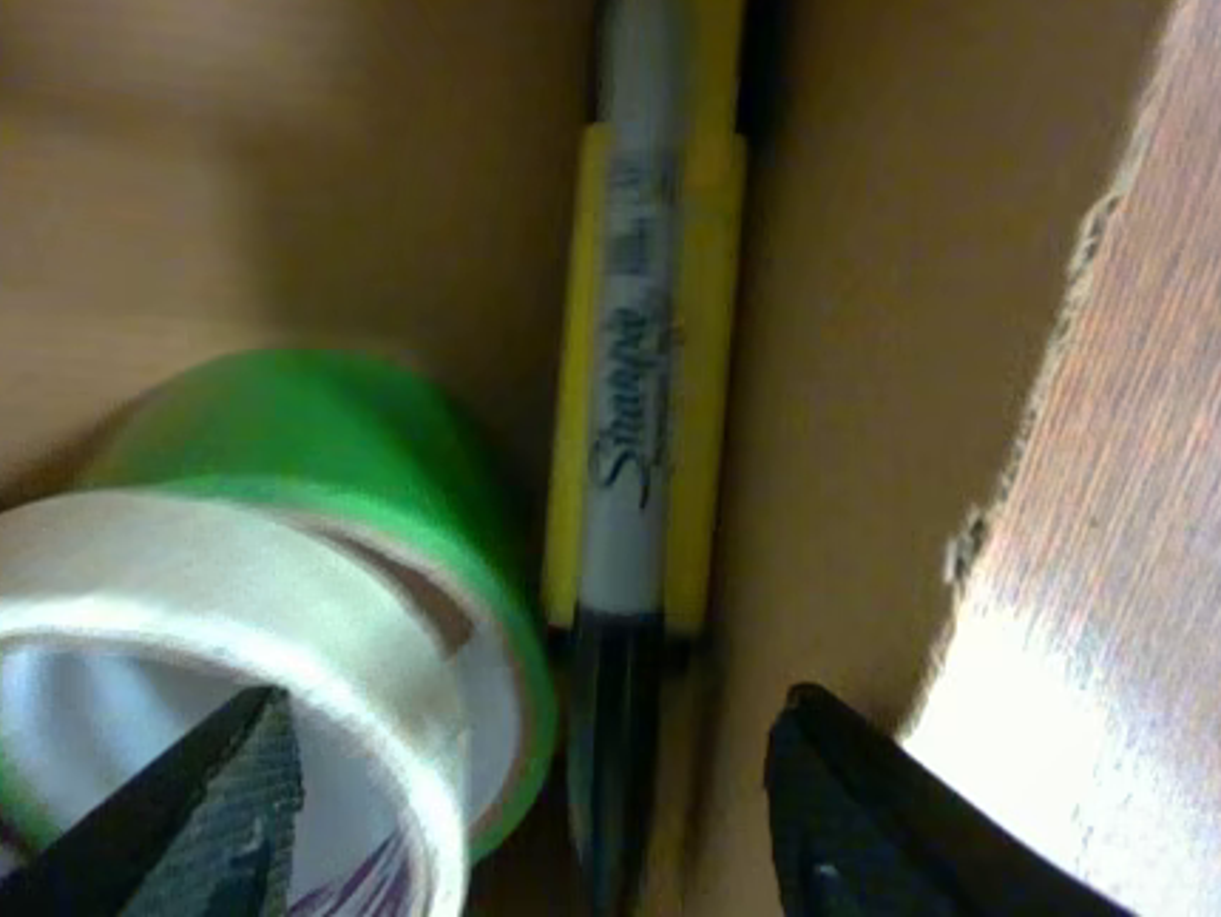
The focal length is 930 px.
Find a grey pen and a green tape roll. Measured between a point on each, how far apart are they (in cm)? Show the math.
Grey pen: pixel (645, 21), depth ≈ 12.6 cm
Green tape roll: pixel (330, 452), depth ≈ 13.8 cm
Difference across the image ≈ 7.5 cm
Depth difference = 13.8 − 12.6 = 1.2 cm
Total distance = √(difference across the image² + depth difference²) = √(7.5² + 1.2²) = 7.6 cm
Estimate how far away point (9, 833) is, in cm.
15.6
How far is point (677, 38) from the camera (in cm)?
12.6
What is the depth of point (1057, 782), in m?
0.233
